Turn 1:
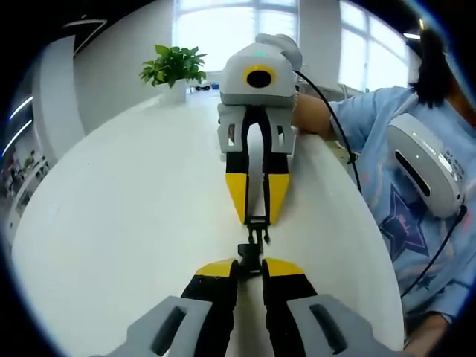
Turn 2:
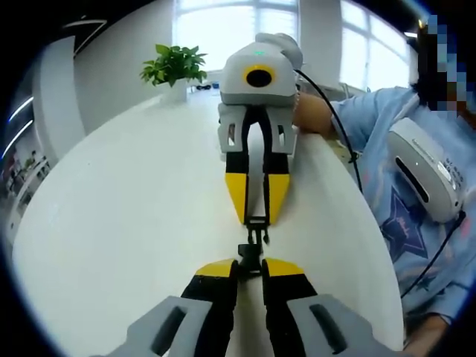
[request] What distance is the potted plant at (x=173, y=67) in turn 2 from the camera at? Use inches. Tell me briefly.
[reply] The potted plant at (x=173, y=67) in turn 2 sits about 21 in away.
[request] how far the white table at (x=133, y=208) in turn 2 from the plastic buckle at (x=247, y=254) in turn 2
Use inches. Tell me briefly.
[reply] roughly 6 in
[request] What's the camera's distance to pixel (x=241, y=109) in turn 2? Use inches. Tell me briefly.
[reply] Roughly 5 in.
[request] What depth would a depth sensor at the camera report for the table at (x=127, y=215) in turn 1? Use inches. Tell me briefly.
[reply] The table at (x=127, y=215) in turn 1 sits about 6 in away.
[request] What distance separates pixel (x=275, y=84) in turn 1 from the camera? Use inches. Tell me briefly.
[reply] I'd say 4 in.
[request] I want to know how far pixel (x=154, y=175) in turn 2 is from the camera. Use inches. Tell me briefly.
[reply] About 8 in from the camera.
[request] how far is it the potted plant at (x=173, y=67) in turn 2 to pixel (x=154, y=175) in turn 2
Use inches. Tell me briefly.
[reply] About 26 in apart.
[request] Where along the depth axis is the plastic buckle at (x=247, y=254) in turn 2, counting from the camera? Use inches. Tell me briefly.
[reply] 4 in.
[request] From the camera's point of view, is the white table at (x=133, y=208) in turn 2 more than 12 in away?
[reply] no
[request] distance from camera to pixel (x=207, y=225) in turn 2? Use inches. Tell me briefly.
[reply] It's roughly 6 in from the lens.
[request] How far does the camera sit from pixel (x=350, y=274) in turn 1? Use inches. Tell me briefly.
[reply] I'd estimate 4 in.
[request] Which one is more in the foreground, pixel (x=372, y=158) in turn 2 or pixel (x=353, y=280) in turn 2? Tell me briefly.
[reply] Pixel (x=353, y=280) in turn 2 is the nearer one.
